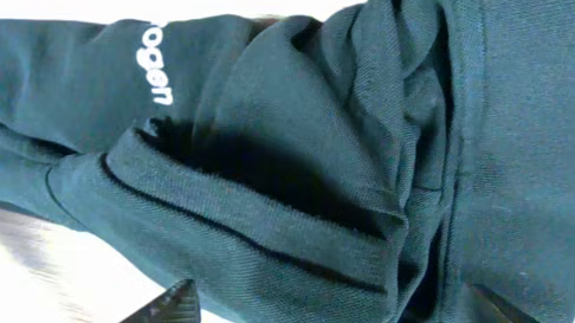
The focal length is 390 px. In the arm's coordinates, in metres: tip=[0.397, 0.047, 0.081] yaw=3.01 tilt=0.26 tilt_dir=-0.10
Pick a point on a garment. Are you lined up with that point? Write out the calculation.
Garment: pixel (342, 165)
Going straight down, the gripper lands at: (356, 244)
Offset right in the picture ~ -0.009 m
Offset up in the picture ~ 0.017 m
Picture right, in the arm's axes = (cos(yaw), sin(yaw)) = (cos(3.01), sin(3.01)) = (-0.991, 0.131)
Picture up, in the arm's axes = (-sin(yaw), cos(yaw)) = (-0.131, -0.991)
Move = offset right * picture right + offset up * picture up = -0.009 * (-0.991, 0.131) + 0.017 * (-0.131, -0.991) = (0.007, -0.018) m
Target = tip + move = (0.397, 0.047) + (0.007, -0.018) = (0.404, 0.029) m
Distance to move = sqrt(0.007**2 + (-0.018)**2) = 0.019 m
Lined up (within 0.02 m)? 0.019 < 0.02, so yes
